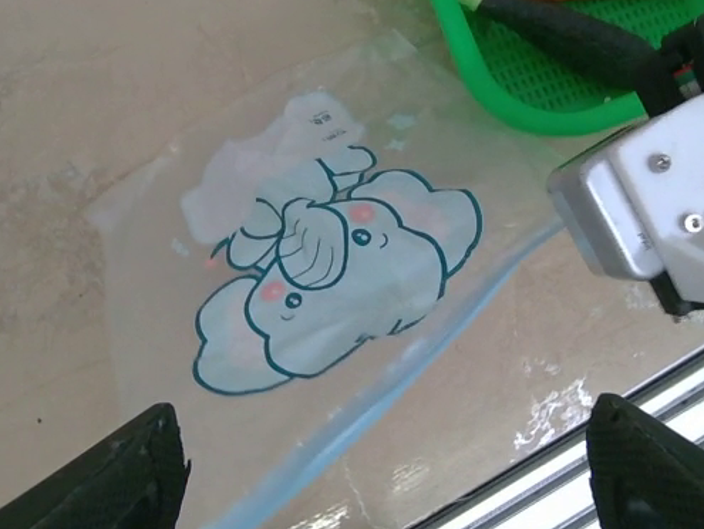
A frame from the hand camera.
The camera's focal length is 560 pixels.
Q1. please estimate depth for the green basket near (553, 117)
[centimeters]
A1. 32.0

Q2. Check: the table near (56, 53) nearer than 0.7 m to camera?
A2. Yes.

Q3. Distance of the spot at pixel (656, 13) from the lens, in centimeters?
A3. 41.7

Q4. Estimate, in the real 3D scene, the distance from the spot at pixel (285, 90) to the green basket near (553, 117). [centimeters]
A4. 21.3

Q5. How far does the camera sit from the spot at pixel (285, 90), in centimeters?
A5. 43.4

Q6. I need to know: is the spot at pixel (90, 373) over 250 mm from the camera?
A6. Yes.

